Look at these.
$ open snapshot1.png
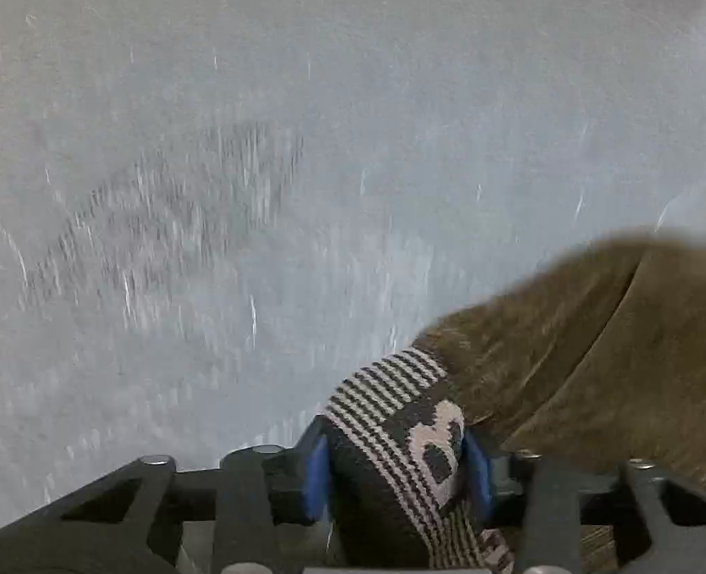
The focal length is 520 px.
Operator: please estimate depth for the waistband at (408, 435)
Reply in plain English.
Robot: 0.127 metres from the camera.
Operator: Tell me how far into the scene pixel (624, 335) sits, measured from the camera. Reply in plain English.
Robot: The depth is 0.174 metres.
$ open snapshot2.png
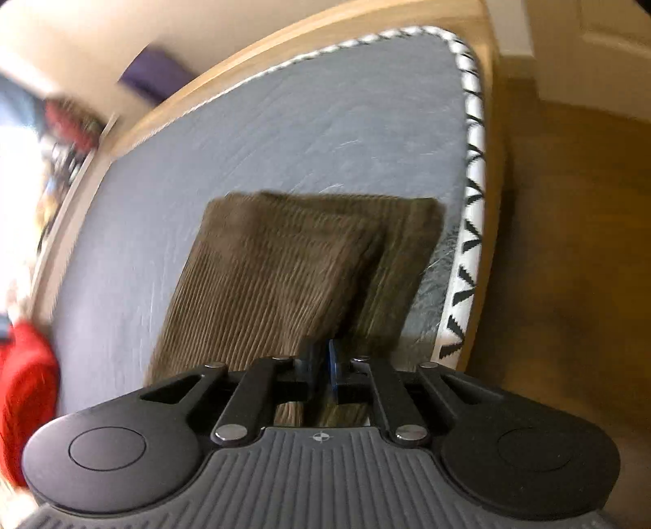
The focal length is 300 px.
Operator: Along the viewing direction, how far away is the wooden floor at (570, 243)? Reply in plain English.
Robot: Looks like 0.439 metres.
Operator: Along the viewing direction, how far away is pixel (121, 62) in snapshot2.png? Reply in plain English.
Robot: It's roughly 0.849 metres from the lens.
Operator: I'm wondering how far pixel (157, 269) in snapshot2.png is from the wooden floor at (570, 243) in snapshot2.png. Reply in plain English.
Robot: Estimated: 0.745 metres.
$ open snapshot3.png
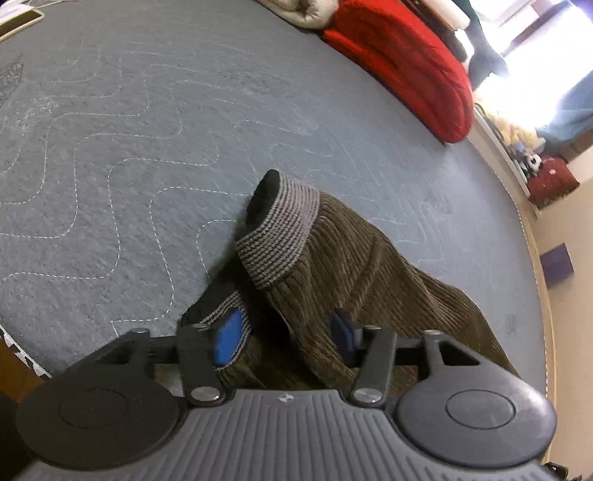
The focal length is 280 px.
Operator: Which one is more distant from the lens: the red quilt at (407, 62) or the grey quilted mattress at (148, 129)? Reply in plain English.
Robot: the red quilt
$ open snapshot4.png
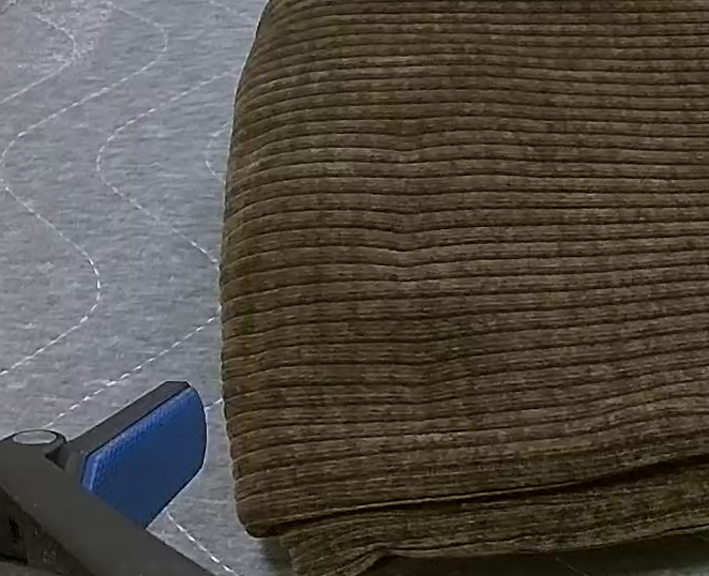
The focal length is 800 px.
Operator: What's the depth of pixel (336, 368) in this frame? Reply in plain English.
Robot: That's 0.211 metres.
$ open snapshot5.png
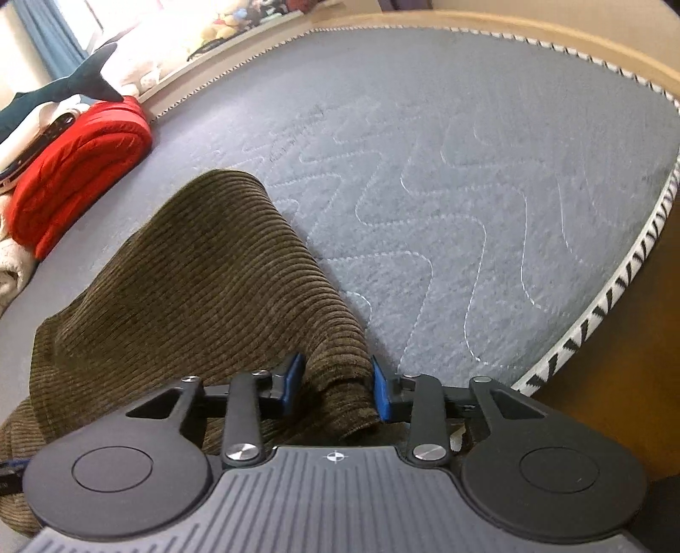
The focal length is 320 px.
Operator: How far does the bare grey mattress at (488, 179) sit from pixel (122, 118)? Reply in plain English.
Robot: Roughly 0.919 metres in a straight line.
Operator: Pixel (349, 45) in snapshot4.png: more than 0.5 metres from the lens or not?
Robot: no
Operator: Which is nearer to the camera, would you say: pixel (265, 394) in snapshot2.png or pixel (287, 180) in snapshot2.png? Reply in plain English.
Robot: Pixel (265, 394) in snapshot2.png is in front.
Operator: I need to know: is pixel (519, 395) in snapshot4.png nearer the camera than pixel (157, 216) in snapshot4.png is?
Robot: yes
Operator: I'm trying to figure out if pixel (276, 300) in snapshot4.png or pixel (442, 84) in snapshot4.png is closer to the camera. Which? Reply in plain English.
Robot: Pixel (276, 300) in snapshot4.png is closest.
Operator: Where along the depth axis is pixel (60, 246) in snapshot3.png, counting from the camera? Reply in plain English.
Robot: That's 0.144 metres.
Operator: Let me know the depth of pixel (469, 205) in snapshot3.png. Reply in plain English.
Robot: I'd estimate 0.619 metres.
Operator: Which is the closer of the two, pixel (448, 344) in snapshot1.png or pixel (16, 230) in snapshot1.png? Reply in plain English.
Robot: Pixel (448, 344) in snapshot1.png is closer.
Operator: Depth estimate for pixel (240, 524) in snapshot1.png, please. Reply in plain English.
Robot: 0.075 metres, roughly.
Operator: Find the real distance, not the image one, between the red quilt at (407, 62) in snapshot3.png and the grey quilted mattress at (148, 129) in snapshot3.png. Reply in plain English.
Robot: Roughly 0.721 metres in a straight line.
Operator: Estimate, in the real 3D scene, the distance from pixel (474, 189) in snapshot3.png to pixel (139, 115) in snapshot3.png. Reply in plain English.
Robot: They're about 0.888 metres apart.
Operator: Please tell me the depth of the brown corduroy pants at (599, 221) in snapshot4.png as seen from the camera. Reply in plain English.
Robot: That's 0.226 metres.
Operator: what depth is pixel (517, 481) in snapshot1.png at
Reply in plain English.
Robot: Estimated at 0.097 metres.
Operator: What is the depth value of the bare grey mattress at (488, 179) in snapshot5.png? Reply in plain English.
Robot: Estimated at 0.256 metres.
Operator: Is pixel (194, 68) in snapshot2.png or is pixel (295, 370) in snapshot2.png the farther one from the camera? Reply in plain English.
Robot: I'd go with pixel (194, 68) in snapshot2.png.
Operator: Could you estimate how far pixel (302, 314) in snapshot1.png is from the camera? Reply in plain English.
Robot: I'd estimate 0.187 metres.
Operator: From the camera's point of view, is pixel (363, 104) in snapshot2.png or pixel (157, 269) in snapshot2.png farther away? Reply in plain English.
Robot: I think pixel (157, 269) in snapshot2.png.
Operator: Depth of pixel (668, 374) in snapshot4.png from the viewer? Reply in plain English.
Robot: The depth is 0.200 metres.
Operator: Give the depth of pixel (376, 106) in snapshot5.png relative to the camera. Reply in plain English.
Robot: That's 0.400 metres.
